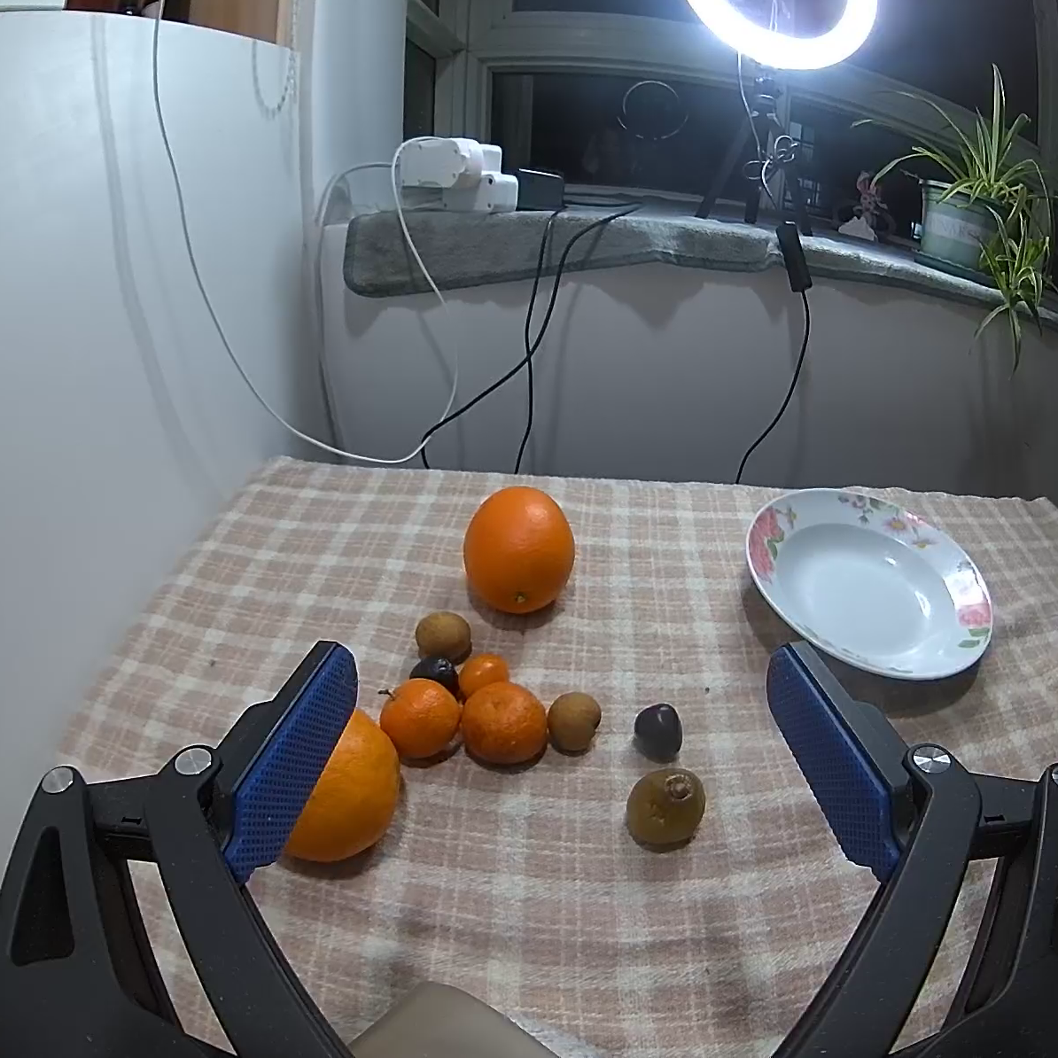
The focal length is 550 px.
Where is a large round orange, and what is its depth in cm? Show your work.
Pixel: (520, 548)
Opposite edges: (519, 486), (519, 612)
Apparent size = 612 − 486 = 126 px
Physical size ≈ 7.1 cm
Distance from the camera = focal length × physical size ÷ apparent size = 550 × 7.1 ÷ 126 = 31.0 cm
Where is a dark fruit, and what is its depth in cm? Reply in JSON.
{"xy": [658, 724], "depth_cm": 23.0}
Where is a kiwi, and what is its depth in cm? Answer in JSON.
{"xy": [668, 799], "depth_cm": 18.7}
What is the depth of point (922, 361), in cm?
51.5
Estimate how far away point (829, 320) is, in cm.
50.4
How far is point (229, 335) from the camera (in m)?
0.377
